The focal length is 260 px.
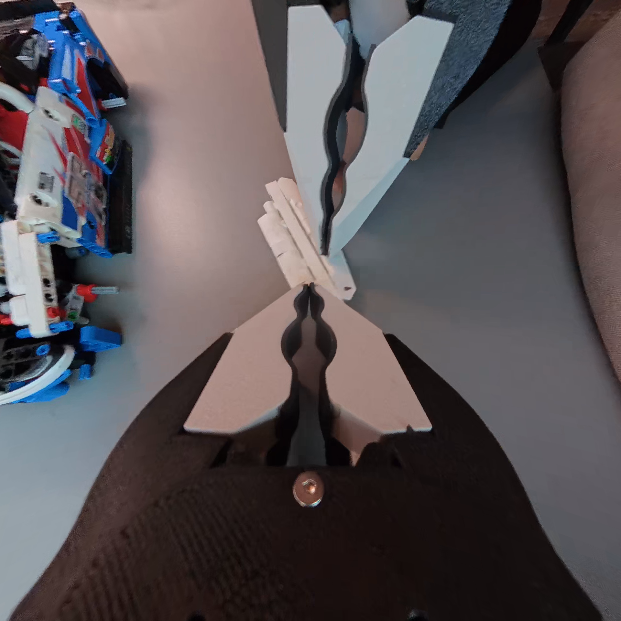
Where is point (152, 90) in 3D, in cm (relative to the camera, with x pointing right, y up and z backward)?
(-13.6, 18.9, -22.4)

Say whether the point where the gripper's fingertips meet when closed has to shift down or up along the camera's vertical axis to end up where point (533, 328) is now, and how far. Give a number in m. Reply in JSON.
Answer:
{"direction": "down", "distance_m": 0.025}

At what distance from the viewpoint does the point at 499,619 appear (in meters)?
0.037

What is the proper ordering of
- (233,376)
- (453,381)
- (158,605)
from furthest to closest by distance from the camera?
(453,381) → (233,376) → (158,605)

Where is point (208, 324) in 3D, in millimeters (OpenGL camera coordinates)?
(-63, -9, -161)

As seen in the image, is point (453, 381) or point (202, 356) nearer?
point (202, 356)

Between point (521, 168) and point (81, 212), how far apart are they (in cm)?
28.9

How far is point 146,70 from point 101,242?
0.182 meters

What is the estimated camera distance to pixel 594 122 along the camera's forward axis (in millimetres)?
159

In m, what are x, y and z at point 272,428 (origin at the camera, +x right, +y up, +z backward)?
(-0.010, -0.031, -0.069)

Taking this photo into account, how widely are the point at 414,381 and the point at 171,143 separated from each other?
0.802 feet

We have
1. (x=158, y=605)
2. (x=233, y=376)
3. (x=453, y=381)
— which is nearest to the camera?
(x=158, y=605)

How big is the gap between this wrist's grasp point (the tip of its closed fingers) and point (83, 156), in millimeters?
171

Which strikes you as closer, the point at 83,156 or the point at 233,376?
the point at 233,376

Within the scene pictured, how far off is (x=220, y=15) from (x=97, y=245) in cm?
26.0

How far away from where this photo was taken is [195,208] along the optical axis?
0.613 feet

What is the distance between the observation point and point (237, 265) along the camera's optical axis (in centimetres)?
17.2

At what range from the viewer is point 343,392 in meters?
0.074

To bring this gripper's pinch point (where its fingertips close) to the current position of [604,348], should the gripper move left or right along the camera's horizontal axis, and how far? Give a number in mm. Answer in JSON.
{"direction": "right", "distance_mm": 162}

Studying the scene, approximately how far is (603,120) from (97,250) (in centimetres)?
32.1

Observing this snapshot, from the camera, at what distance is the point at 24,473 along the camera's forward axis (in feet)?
0.464

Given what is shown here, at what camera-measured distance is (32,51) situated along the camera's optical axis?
6.20 inches

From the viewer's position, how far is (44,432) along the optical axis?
0.483 ft

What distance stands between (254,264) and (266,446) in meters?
0.123

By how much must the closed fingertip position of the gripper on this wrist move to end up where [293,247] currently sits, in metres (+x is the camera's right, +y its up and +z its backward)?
(-0.011, 0.027, -0.016)

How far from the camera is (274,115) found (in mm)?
209
